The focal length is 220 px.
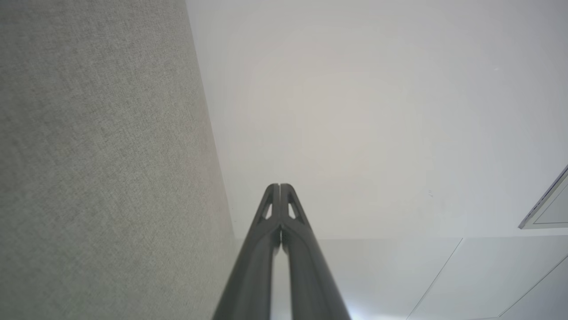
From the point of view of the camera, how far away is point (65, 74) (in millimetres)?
128

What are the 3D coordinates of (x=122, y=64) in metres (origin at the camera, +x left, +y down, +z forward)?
(0.137, -0.088, 0.177)

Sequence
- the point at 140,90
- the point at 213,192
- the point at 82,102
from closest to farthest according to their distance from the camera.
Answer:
1. the point at 82,102
2. the point at 140,90
3. the point at 213,192

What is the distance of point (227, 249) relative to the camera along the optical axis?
0.485 meters

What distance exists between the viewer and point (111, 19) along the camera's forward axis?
16.4cm

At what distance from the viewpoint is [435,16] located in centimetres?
38.0

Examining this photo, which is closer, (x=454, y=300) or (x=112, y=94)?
(x=112, y=94)

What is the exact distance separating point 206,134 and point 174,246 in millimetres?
190

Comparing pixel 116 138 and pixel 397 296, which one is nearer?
pixel 116 138

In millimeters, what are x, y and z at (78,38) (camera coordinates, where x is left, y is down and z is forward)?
(139, -87, 136)

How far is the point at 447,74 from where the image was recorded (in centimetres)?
41.1

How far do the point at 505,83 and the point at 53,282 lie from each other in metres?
0.700

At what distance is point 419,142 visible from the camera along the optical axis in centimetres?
49.2

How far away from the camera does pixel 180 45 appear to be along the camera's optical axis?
0.285 meters

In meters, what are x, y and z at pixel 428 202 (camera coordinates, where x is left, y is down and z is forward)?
(-0.403, 0.095, 0.591)

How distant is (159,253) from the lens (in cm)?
22.4

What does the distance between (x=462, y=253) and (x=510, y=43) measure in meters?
0.641

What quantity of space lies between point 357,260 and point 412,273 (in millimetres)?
215

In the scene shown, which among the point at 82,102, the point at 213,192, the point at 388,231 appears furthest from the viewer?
the point at 388,231

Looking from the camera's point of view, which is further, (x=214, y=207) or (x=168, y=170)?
(x=214, y=207)

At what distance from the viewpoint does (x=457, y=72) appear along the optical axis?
0.406 meters

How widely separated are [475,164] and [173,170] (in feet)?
2.111

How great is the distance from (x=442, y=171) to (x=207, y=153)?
545 mm
